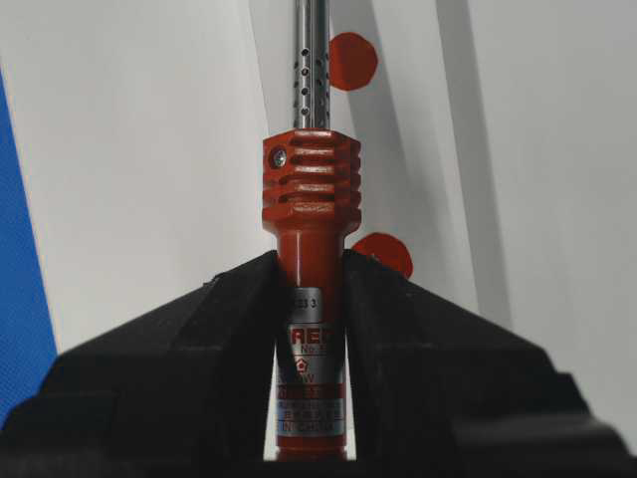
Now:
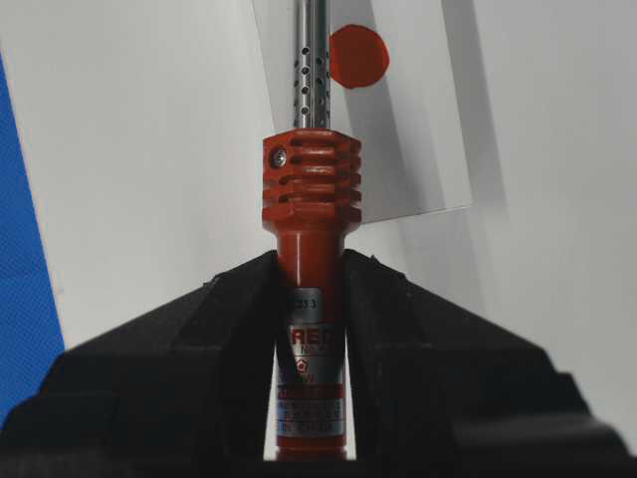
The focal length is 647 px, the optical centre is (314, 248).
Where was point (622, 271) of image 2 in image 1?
hidden
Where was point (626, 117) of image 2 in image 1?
[636, 310]
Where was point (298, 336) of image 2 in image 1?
moved
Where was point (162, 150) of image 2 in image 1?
hidden
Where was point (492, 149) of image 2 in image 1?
hidden
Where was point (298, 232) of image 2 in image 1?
moved
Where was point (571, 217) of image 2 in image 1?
hidden
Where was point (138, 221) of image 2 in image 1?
hidden
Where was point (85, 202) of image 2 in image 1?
hidden
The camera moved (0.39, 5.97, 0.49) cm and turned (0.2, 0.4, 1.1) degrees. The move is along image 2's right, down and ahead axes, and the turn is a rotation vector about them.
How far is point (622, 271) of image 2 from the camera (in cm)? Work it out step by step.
Same point in image 1: hidden, so can't triangulate
Depth: about 20.5 cm
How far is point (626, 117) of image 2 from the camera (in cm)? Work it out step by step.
Same point in image 1: (636, 310)
Lens distortion: small
With the camera's turn undone = (636, 310) rotated by (-0.2, -0.4, -1.1) degrees = (632, 306)
Shift in y = 306 - 117 = 189 px
Pixels from centre = 306 - 248 = 58 px
Depth = (focal length * move down - pixels from centre * move ahead) / shift = (647 * 5.97 - 58 * 0.49) / 189 = (3862.59 - 28.42) / 189 = 3834.17 / 189 = 20.3 cm
